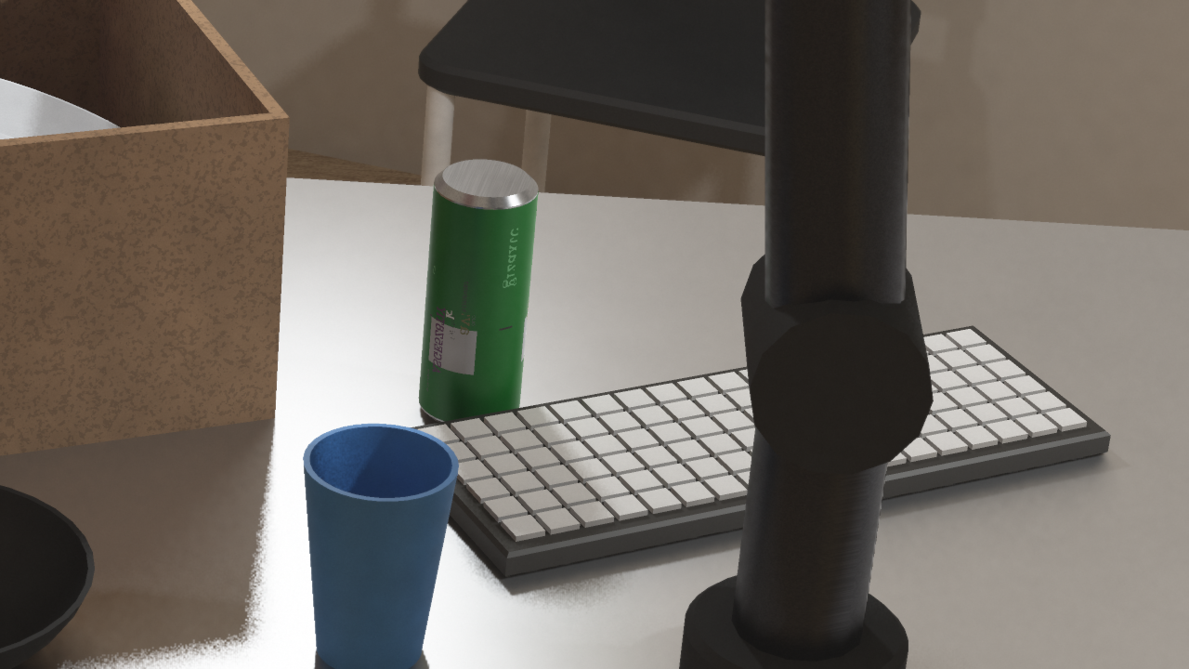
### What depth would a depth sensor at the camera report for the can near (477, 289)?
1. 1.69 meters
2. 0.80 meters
1.

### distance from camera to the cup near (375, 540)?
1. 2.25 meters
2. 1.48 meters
2.

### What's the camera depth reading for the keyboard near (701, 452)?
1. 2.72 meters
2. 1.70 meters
2.

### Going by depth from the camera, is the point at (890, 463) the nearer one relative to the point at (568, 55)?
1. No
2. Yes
2.

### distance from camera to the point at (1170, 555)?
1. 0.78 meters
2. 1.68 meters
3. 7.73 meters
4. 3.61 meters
2.

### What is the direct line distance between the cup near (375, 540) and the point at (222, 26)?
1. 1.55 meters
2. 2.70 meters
2.

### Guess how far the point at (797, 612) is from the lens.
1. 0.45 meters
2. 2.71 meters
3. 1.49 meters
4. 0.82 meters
3.

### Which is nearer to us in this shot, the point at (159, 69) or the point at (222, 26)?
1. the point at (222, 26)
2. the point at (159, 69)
2.

